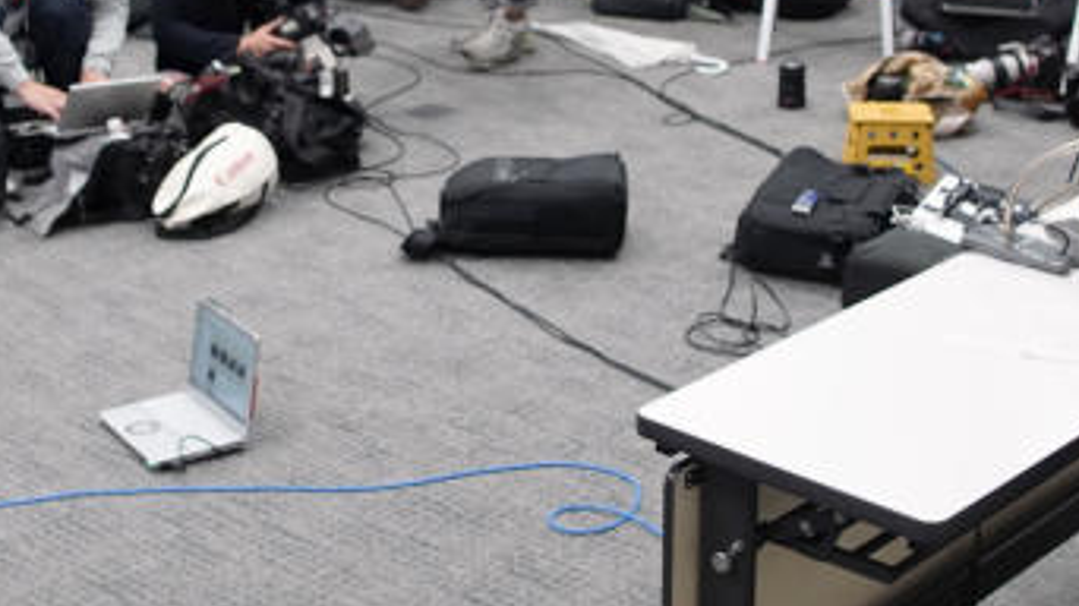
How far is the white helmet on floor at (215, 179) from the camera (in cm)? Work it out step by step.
Opposite edges: (158, 231), (270, 140)
Physical span: about 35.0 cm
Span in pixels = sqrt((270 - 158)^2 + (231 - 140)^2) = 144 px
Focal length: about 2290 px
Depth = focal length * physical span / span in pixels = 2290 * 35.0 / 144 = 556.6 cm
